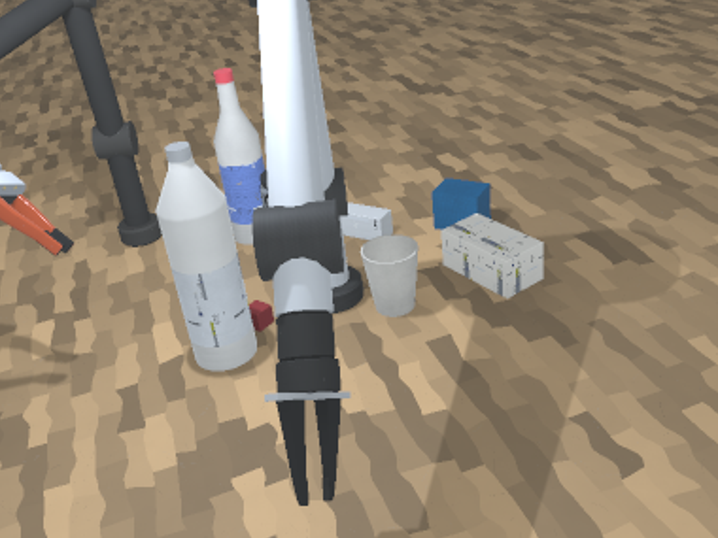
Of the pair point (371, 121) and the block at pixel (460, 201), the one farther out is point (371, 121).
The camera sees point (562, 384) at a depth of 1.0 metres.
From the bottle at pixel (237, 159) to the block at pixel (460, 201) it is 0.4 metres.
